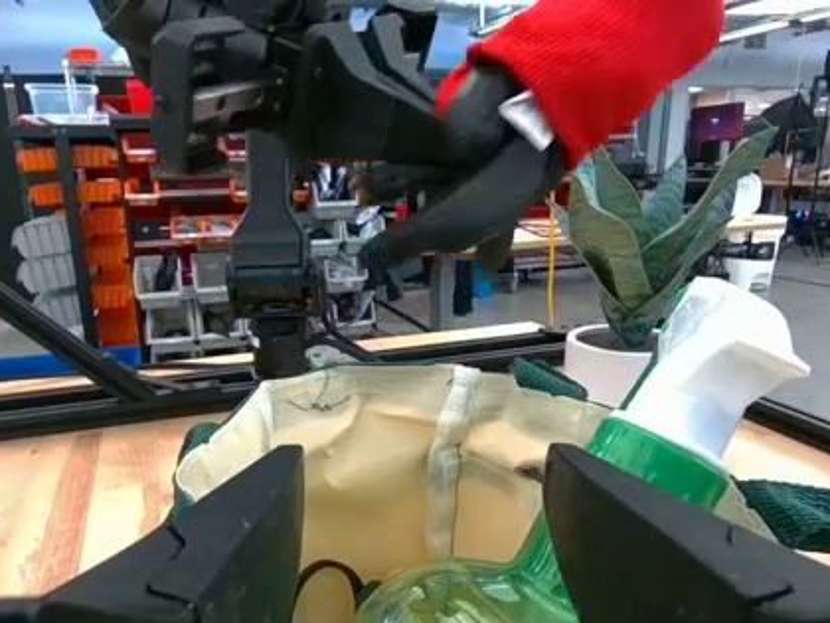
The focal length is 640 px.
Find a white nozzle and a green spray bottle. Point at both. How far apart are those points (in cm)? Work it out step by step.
White nozzle: pixel (726, 358), depth ≈ 16.7 cm
Green spray bottle: pixel (467, 616), depth ≈ 17.4 cm
Gap across the image ≈ 9.7 cm
Depth gap = 17.4 - 16.7 = 0.7 cm
Total distance = √(gap across the image² + depth gap²) = √(9.7² + 0.7²) = 9.7 cm
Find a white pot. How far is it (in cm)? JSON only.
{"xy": [603, 368], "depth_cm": 51.0}
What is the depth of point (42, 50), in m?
4.29
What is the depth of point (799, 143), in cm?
498.3
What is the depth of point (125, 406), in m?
0.58
